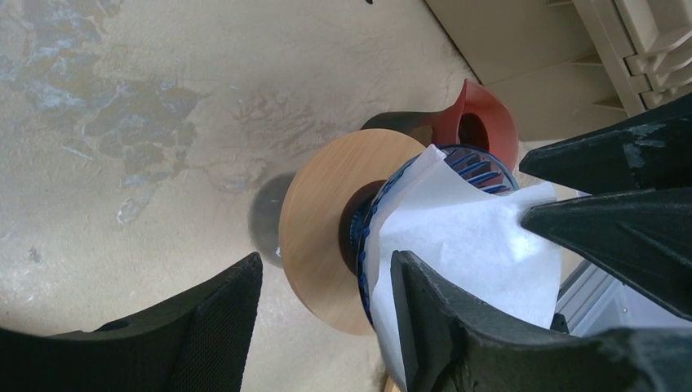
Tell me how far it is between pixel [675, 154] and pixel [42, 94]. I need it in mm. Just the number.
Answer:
376
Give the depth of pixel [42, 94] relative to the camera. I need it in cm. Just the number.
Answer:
23
